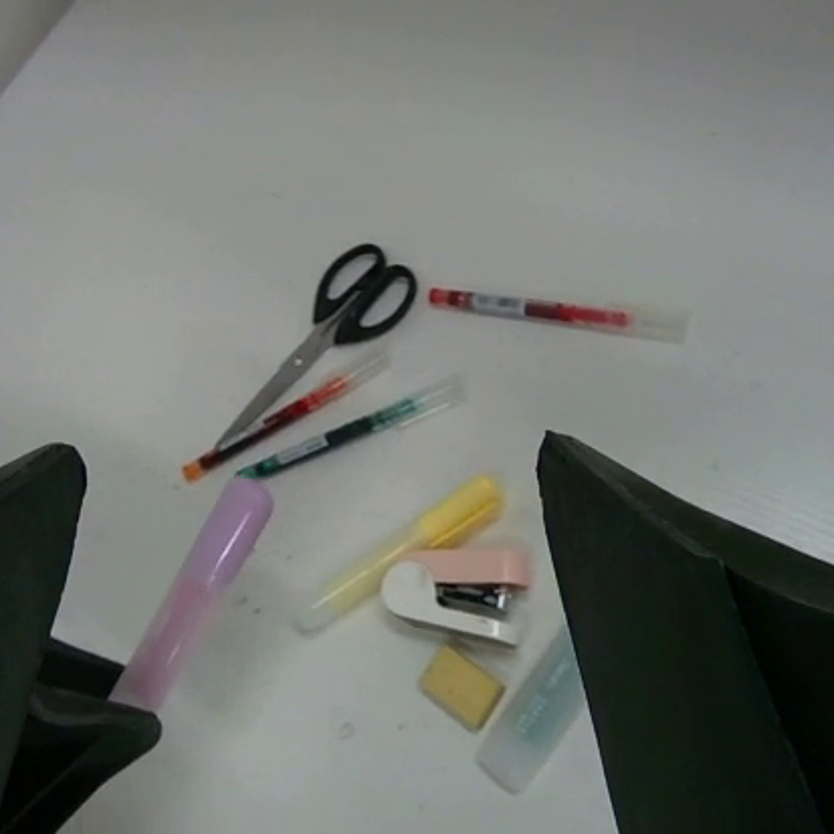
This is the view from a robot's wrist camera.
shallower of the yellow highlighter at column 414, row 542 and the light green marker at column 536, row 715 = light green marker
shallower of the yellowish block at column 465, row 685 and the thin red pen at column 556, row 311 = yellowish block
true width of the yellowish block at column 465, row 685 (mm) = 33
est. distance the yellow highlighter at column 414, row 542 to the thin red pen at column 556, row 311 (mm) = 144
